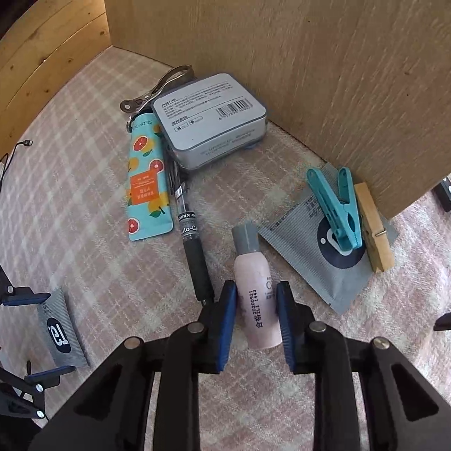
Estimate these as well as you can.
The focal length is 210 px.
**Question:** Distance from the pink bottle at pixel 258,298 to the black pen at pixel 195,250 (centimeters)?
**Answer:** About 4.8 cm.

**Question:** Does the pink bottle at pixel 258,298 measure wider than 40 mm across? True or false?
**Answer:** False.

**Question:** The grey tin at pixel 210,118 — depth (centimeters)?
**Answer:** About 11.8 cm.

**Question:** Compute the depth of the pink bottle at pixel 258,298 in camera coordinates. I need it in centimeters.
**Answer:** About 11.1 cm.

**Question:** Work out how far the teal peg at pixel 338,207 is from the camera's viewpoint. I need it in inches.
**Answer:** About 4.7 in.

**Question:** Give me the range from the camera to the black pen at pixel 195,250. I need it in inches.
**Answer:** About 4.9 in.

